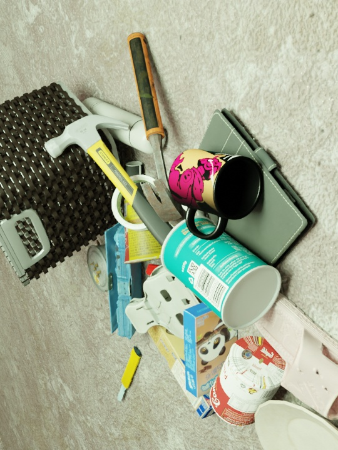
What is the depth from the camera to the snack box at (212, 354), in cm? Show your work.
Edge pixels: (201, 302), (203, 395)
Actual size across the line of sight ≈ 14.8 cm
Size in the image = √((203 - 201)² + (395 - 302)²) = 93 px
Focal length ≈ 570 px
Distance = focal length · actual size / size in the image = 570 · 14.8 / 93 = 90.7 cm
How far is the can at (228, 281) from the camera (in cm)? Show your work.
Edge pixels: (166, 236), (269, 309)
Actual size across the line of sight ≈ 17.7 cm
Size in the image = √((269 - 166)² + (309 - 236)²) = 126 px
Distance = focal length · actual size / size in the image = 570 · 17.7 / 126 = 80.1 cm
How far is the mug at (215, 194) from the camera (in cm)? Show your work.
Edge pixels: (168, 183), (262, 183)
Actual size across the line of sight ≈ 12.6 cm
Size in the image = 262 - 168 = 94 px
Distance = focal length · actual size / size in the image = 570 · 12.6 / 94 = 76.4 cm
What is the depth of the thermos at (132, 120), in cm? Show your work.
Edge pixels: (83, 101), (151, 153)
Actual size across the line of sight ≈ 15.2 cm
Size in the image = √((151 - 83)² + (153 - 101)²) = 86 px
Distance = focal length · actual size / size in the image = 570 · 15.2 / 86 = 100.7 cm
